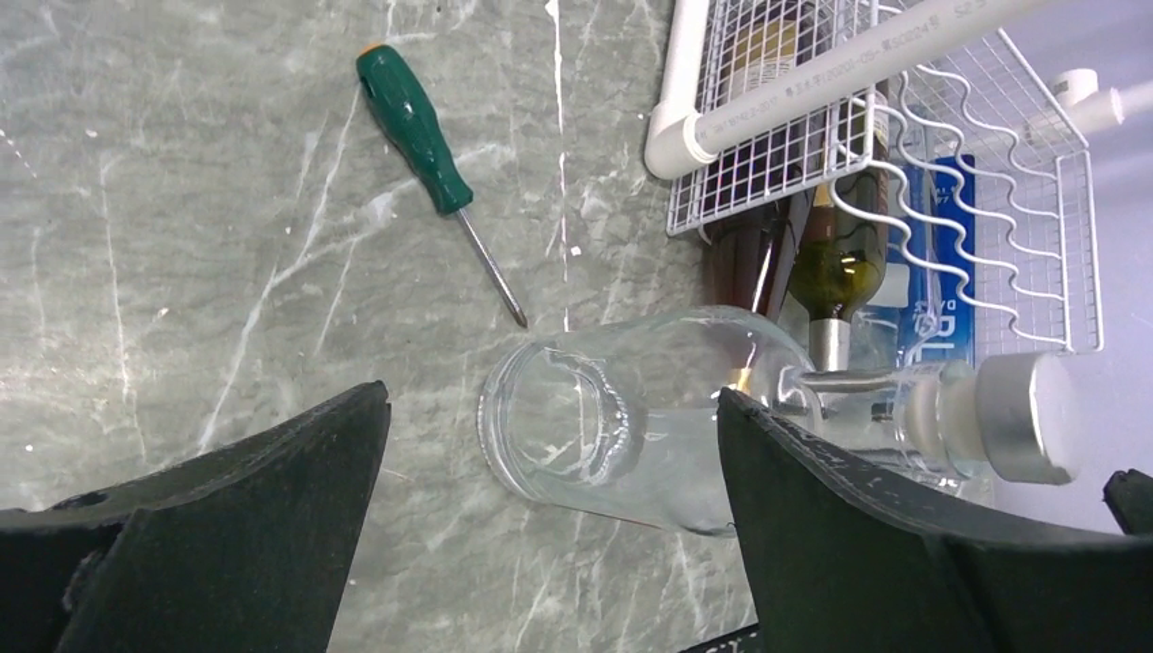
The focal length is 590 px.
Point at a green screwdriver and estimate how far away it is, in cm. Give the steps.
Pixel: (397, 101)
Edge pixels: (368, 47), (523, 327)
Size in pixels = √((523 - 368)² + (327 - 47)²) = 320 px
Actual size ≈ 16.1 cm
Depth = focal length · actual size / size in pixels = 590 · 16.1 / 320 = 29.7 cm
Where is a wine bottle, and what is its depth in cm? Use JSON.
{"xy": [838, 265], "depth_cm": 43.0}
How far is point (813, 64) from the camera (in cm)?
30.3
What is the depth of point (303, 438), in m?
0.10
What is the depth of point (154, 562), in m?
0.07
